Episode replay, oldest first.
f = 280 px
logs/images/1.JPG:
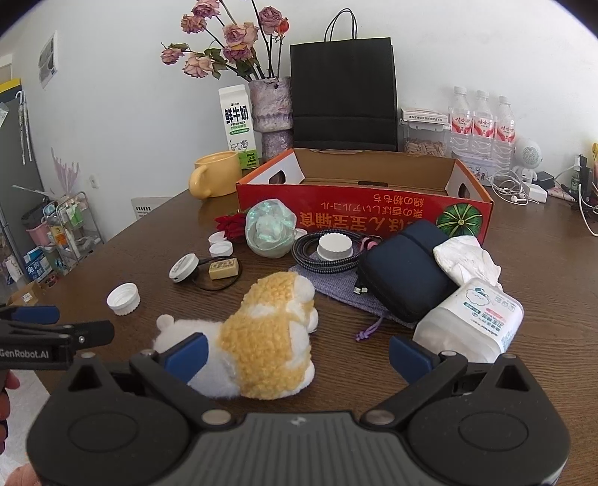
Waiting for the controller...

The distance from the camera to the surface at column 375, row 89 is 51.0 centimetres.
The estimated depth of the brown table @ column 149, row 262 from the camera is 35.4 centimetres.
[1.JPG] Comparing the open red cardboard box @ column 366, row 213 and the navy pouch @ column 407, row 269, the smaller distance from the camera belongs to the navy pouch.
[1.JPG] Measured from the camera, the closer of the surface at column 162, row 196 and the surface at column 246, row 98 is the surface at column 246, row 98.
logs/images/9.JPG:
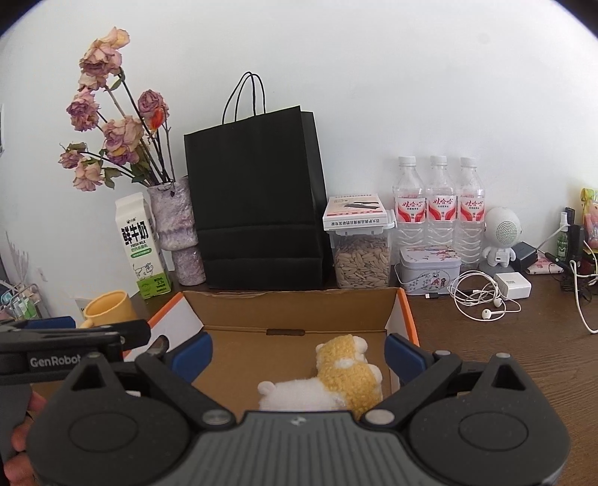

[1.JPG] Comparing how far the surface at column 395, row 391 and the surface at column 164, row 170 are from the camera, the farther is the surface at column 164, row 170.
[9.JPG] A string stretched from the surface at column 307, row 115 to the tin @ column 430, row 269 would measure 33.7 centimetres.
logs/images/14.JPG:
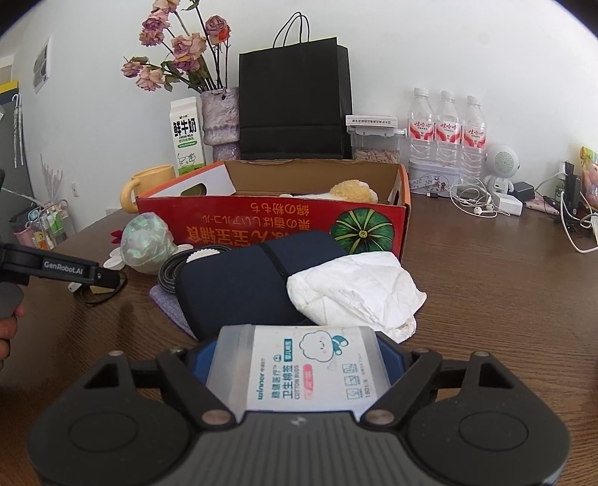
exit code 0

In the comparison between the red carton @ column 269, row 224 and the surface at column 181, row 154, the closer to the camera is the red carton @ column 269, row 224.
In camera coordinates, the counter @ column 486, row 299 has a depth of 21.9 centimetres.
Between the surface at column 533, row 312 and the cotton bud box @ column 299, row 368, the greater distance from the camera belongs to the surface at column 533, row 312.
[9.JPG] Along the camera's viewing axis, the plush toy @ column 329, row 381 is 23.8 centimetres out.
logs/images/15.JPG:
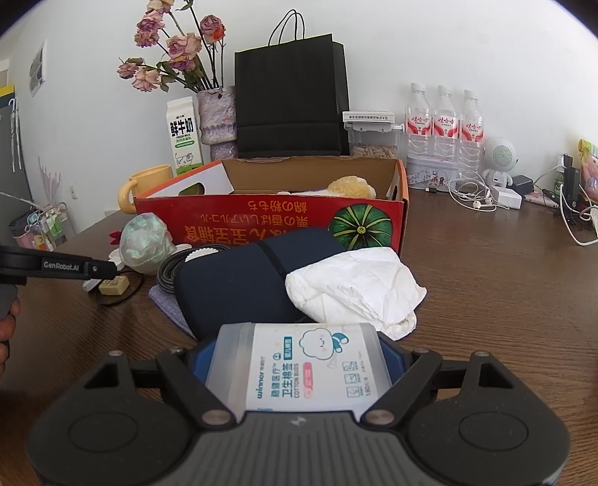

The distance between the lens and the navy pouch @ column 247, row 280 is 18.7 centimetres.
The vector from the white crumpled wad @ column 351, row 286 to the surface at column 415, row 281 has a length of 7.6 centimetres.
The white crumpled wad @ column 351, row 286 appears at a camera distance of 18.9 centimetres.
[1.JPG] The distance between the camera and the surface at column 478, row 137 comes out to 52.1 centimetres.
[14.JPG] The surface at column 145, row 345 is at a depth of 19.0 centimetres.
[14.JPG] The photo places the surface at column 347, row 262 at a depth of 21.4 centimetres.
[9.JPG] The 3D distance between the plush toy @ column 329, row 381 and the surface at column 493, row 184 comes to 50.3 centimetres.
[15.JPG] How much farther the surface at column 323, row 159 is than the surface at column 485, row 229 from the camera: 9.9 centimetres.
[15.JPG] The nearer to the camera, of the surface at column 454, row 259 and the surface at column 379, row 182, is the surface at column 454, row 259.
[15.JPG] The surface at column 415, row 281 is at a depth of 22.8 centimetres.
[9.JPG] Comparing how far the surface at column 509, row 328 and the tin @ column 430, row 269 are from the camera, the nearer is the surface at column 509, row 328.
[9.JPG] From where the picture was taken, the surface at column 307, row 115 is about 43.4 centimetres away.
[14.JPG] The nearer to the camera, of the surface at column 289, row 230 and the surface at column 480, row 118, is the surface at column 289, row 230.
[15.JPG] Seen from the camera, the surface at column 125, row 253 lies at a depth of 24.8 centimetres.
